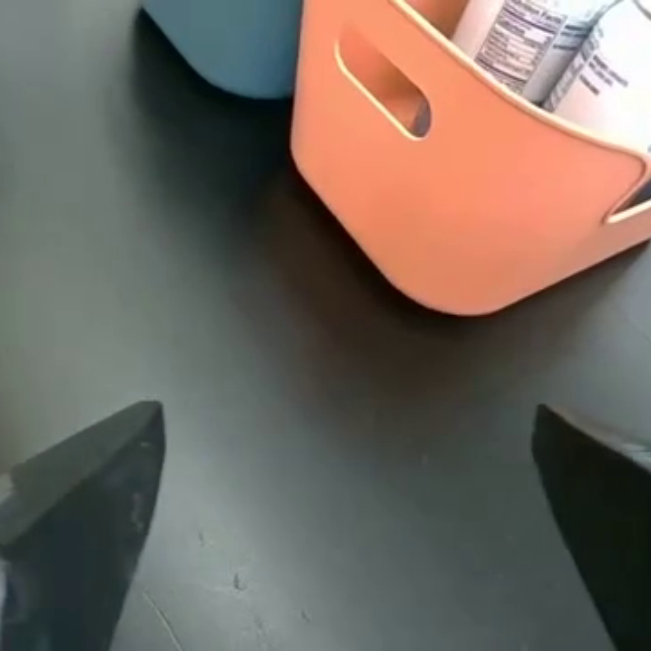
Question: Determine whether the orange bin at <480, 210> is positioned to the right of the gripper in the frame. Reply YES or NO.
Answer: YES.

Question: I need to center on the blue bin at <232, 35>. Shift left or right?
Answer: Confirmed: left.

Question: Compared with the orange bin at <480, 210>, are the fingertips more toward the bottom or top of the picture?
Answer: The fingertips are nearer the bottom of the picture than the orange bin at <480, 210>.

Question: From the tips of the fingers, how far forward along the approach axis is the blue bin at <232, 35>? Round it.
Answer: 25 cm from the fingertips.

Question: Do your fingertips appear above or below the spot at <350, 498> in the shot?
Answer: In the shot, the fingertips are above the spot at <350, 498>.

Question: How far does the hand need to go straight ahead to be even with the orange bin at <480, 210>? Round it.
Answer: 13 cm more.

